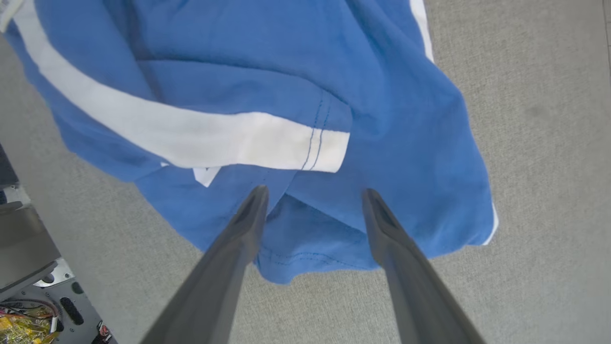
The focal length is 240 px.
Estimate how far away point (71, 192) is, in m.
0.153
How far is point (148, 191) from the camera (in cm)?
12.5
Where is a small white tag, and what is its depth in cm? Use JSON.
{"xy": [204, 175], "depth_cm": 12.2}
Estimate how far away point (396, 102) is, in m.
0.128
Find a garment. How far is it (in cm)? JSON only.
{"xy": [217, 97], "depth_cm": 10.4}
